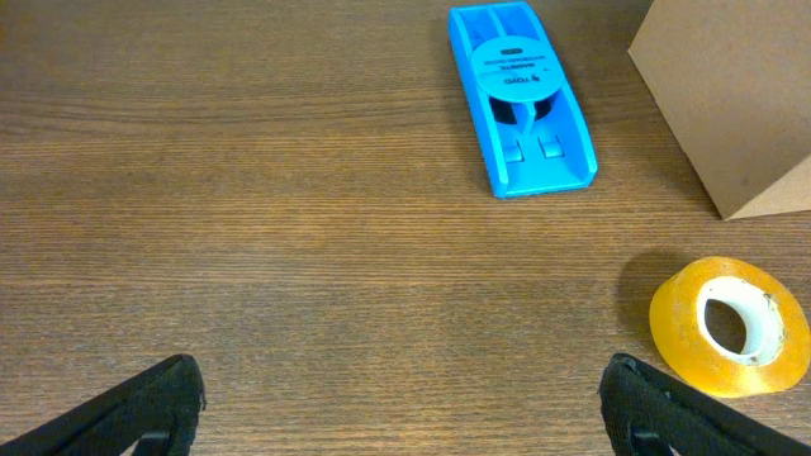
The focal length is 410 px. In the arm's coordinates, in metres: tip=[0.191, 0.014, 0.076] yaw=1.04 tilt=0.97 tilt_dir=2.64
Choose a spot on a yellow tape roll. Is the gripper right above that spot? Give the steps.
Yellow tape roll: pixel (764, 369)
Spot straight below the gripper: (412, 412)
Error right in the image ≈ 0.138 m
Error up in the image ≈ 0.014 m
Image right, in the arm's axes = (cos(yaw), sin(yaw)) = (cos(1.04), sin(1.04)) = (0.506, 0.862)
Image up, in the arm's axes = (-sin(yaw), cos(yaw)) = (-0.862, 0.506)
Move = error right × image right + error up × image up = 0.138 × (0.506, 0.862) + 0.014 × (-0.862, 0.506) = (0.058, 0.126) m
New position = tip + move = (0.191, 0.014) + (0.058, 0.126) = (0.249, 0.140) m
Distance to move = √(0.058² + 0.126²) = 0.139 m
Lined up (within 0.02 m)? 0.139 ≥ 0.02, so no
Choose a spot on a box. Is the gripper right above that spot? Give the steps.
Box: pixel (719, 51)
Spot straight below the gripper: (412, 412)
Error right in the image ≈ 0.149 m
Error up in the image ≈ 0.155 m
Image right, in the arm's axes = (cos(yaw), sin(yaw)) = (cos(1.04), sin(1.04)) = (0.506, 0.862)
Image up, in the arm's axes = (-sin(yaw), cos(yaw)) = (-0.862, 0.506)
Move = error right × image right + error up × image up = 0.149 × (0.506, 0.862) + 0.155 × (-0.862, 0.506) = (-0.058, 0.207) m
New position = tip + move = (0.191, 0.014) + (-0.058, 0.207) = (0.133, 0.221) m
Distance to move = √((-0.058)² + 0.207²) = 0.215 m
Lined up (within 0.02 m)? 0.215 ≥ 0.02, so no
